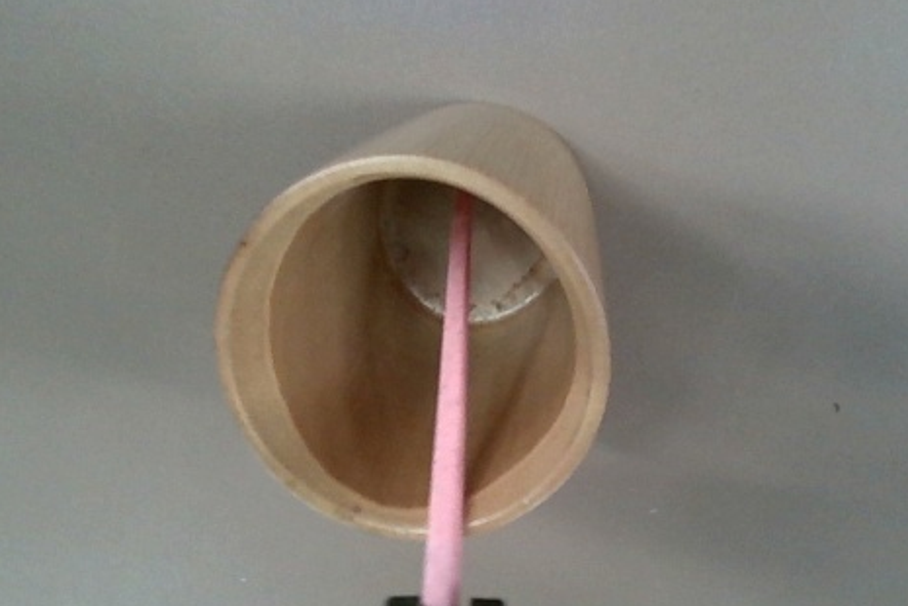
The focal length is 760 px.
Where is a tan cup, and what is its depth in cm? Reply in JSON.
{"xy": [327, 317], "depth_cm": 19.9}
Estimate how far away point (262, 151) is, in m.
0.259
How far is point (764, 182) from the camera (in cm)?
25.1
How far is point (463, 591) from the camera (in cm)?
33.3
